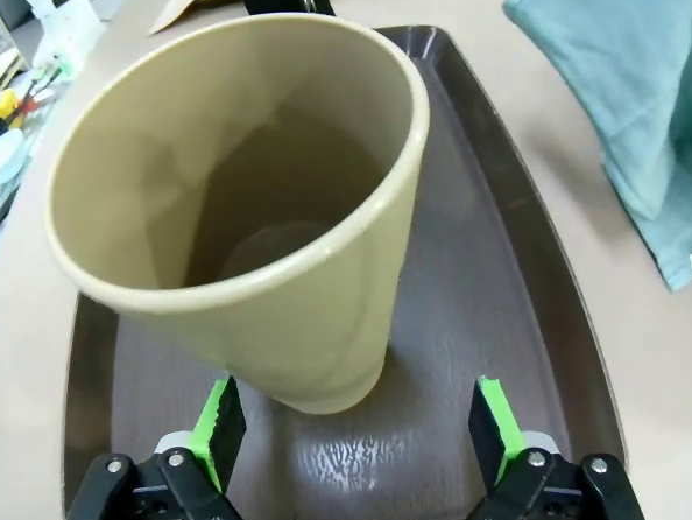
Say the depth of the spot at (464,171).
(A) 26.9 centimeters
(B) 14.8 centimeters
(A) 26.9 centimeters
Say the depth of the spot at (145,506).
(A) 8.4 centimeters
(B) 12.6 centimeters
(A) 8.4 centimeters
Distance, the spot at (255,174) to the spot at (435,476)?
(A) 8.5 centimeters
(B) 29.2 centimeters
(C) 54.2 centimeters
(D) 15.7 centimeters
(D) 15.7 centimeters
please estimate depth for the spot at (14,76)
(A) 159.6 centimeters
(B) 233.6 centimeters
(B) 233.6 centimeters
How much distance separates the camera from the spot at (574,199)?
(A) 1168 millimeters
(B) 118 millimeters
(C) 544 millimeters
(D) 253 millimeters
(D) 253 millimeters
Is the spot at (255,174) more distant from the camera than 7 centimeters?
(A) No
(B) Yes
(B) Yes
